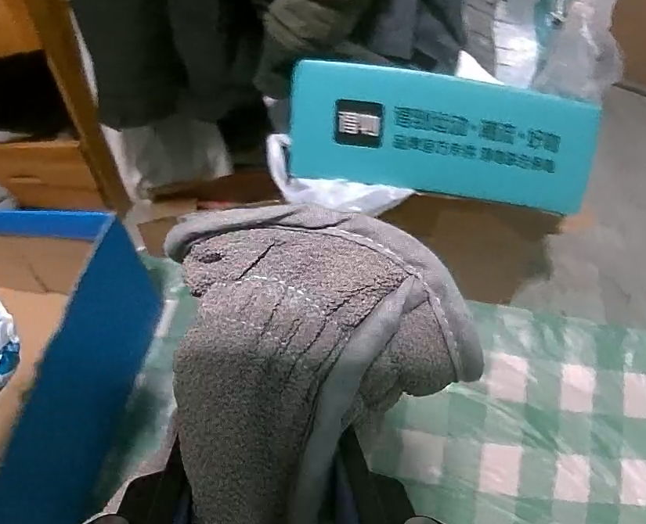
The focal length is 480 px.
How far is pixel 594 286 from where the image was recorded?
2.741 feet

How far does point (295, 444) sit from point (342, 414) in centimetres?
1.2

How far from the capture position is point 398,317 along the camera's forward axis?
11.2 cm

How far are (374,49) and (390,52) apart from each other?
18mm

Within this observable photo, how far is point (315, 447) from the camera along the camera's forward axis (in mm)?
99

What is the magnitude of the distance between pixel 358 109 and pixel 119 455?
394 mm

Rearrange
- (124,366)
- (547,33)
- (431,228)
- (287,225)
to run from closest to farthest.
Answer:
(287,225) < (124,366) < (547,33) < (431,228)

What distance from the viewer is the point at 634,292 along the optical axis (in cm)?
82.7

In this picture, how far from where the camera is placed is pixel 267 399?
9.9cm

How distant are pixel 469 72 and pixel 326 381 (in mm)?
468

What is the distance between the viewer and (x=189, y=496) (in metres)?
0.09

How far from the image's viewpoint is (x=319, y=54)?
1.552 ft

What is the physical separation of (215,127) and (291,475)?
831 millimetres

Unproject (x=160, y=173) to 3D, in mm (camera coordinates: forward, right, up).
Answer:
(803, -280, 160)

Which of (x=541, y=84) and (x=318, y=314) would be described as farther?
(x=541, y=84)

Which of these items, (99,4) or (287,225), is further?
(99,4)

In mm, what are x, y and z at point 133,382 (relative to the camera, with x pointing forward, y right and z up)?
(328, -139, -87)

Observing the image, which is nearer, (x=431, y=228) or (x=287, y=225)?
(x=287, y=225)

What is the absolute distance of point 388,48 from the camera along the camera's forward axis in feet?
1.62

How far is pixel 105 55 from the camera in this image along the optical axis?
1.730 feet

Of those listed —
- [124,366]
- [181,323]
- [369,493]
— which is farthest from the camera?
[181,323]

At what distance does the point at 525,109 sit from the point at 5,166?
0.96m

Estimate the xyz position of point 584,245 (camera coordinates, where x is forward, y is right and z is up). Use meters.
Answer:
(0.898, 0.543, 0.048)
